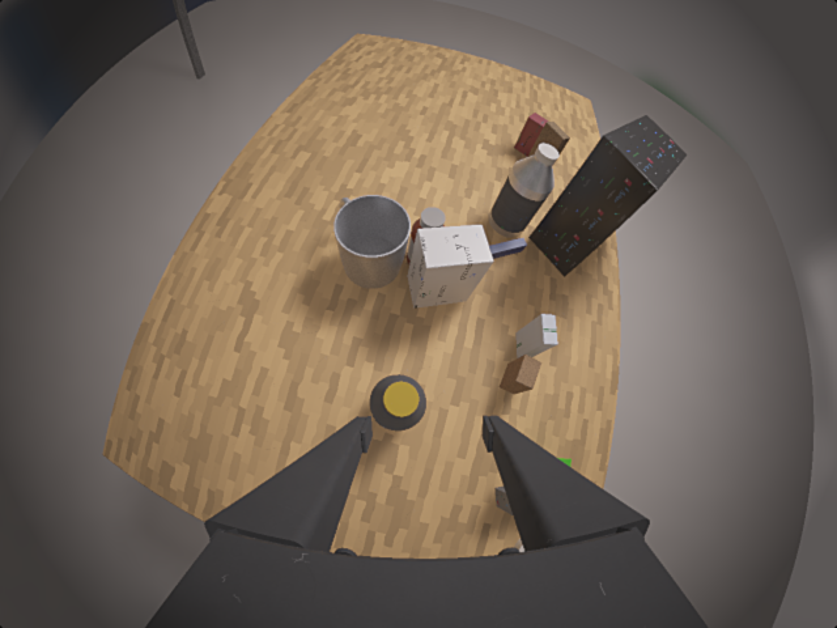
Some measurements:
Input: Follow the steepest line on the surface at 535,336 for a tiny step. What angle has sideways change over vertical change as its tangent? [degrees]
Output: About 0 deg
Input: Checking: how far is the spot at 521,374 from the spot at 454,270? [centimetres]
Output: About 14.9 cm
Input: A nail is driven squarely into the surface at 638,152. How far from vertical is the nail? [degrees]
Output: About 0 deg
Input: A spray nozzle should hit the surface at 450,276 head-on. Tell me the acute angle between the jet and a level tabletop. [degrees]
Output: About 0 deg
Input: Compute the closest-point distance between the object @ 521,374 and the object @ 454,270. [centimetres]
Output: About 10.6 cm
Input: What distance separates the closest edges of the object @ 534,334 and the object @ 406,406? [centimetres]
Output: About 15.7 cm
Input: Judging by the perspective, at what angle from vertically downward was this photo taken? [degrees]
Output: About 21 deg
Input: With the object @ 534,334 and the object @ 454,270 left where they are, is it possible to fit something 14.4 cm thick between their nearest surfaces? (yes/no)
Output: No
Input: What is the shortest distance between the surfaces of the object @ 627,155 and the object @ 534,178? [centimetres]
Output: About 1.2 cm
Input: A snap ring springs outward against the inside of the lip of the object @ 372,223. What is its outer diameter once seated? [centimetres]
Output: About 8.8 cm
